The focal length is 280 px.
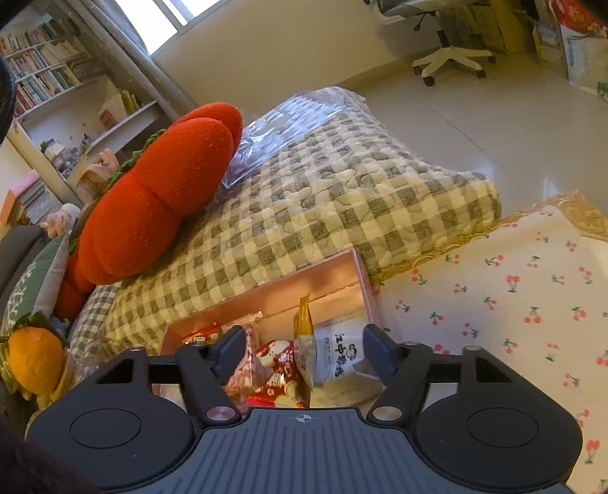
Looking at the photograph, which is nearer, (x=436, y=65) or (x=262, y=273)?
(x=262, y=273)

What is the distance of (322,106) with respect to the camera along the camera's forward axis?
1.484 feet

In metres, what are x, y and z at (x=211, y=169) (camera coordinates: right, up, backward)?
(-0.117, 0.115, -0.326)

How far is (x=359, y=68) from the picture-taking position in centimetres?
160.5

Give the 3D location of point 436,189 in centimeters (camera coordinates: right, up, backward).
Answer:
(12.3, 6.9, -24.1)

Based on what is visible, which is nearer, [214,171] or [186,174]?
[186,174]

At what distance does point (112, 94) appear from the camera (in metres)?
1.47

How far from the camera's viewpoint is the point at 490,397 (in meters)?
0.05

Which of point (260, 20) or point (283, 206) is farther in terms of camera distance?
point (260, 20)

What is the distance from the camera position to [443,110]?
104.2 cm

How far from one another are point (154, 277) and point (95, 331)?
0.26 meters

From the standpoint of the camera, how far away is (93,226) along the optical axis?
0.32 m

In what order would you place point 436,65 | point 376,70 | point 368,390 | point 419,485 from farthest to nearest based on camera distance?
1. point 376,70
2. point 436,65
3. point 368,390
4. point 419,485

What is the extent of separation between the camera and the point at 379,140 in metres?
0.31

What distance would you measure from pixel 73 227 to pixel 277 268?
99.1 centimetres

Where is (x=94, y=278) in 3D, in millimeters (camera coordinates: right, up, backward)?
(-328, -26, -352)

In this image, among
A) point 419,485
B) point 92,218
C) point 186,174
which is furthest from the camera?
point 92,218

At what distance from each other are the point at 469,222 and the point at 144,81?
2.01 metres

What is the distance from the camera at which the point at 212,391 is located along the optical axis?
0.07m

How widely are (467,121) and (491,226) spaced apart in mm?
991

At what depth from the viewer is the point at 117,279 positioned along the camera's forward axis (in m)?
0.37

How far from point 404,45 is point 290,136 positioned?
1776mm

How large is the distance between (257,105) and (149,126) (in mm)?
769
